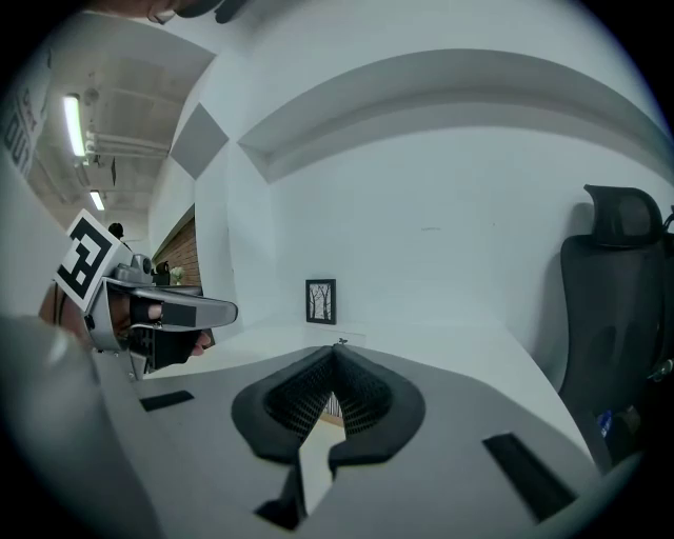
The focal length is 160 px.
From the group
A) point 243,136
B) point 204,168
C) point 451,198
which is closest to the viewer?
point 451,198

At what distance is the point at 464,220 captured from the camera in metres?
0.336

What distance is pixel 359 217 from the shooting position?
1.525 feet

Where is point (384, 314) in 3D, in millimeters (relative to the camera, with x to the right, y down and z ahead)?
(154, 142, 465)

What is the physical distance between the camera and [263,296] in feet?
1.911

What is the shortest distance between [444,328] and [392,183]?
44.0cm

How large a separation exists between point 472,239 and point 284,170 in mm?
683

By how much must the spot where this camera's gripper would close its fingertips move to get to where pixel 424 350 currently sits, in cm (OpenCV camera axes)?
(23.1, 15.1, 23.3)

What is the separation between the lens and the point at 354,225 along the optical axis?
1.564 feet

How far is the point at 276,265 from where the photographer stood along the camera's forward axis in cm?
64.3

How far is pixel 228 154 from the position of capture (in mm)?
452

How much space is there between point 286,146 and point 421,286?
0.719m

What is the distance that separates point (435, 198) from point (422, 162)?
0.358ft

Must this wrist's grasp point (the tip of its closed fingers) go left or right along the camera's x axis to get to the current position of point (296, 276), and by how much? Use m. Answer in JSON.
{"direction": "left", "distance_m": 0.139}

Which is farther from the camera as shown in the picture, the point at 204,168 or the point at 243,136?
the point at 204,168

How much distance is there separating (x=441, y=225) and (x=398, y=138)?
0.286m

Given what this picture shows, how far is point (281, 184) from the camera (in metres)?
0.584

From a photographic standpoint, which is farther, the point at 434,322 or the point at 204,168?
the point at 204,168

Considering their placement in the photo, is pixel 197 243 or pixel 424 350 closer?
pixel 424 350

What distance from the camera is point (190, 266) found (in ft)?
4.131

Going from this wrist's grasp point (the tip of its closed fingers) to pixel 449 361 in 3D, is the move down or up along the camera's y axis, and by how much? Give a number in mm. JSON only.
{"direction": "down", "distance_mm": 152}

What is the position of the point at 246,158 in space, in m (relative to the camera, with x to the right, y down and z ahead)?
(-0.347, -0.435, 0.513)

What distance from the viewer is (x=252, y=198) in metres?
0.546

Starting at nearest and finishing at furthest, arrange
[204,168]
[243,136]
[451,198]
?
[451,198] → [243,136] → [204,168]

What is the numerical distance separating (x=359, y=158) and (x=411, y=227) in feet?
0.880

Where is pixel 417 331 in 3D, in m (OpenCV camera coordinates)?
(0.240, 0.183, 0.413)

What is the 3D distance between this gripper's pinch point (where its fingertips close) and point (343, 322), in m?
0.437
